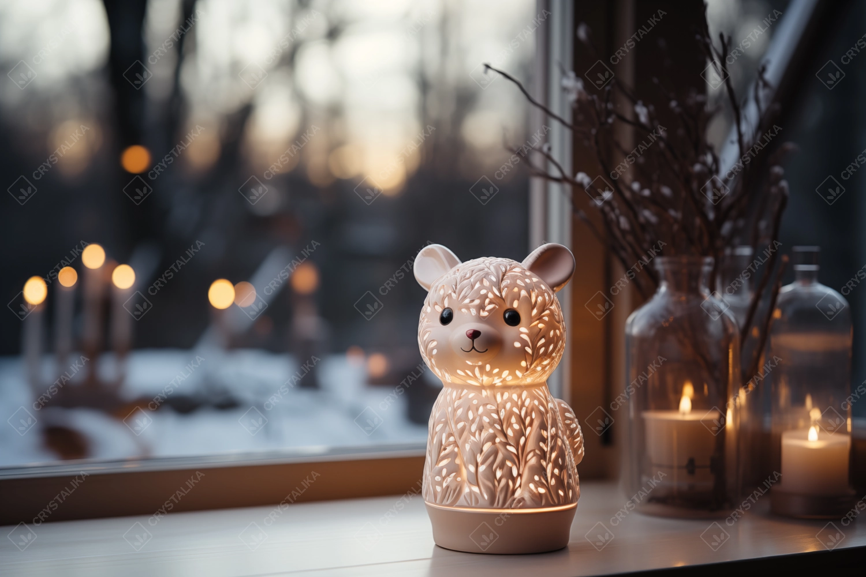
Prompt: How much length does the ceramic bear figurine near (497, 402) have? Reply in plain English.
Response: At its longest, the ceramic bear figurine near (497, 402) measures roughly 189 mm.

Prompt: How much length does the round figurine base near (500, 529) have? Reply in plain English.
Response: At its longest, the round figurine base near (500, 529) measures roughly 87 mm.

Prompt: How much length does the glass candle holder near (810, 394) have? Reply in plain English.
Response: At its longest, the glass candle holder near (810, 394) measures roughly 210 mm.

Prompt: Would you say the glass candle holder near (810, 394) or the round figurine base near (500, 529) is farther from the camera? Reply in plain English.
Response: Of the pair the glass candle holder near (810, 394) and the round figurine base near (500, 529), the one farther out is the glass candle holder.

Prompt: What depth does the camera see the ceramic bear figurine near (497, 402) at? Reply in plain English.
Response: Measured from the camera, the ceramic bear figurine near (497, 402) is 711 mm away.

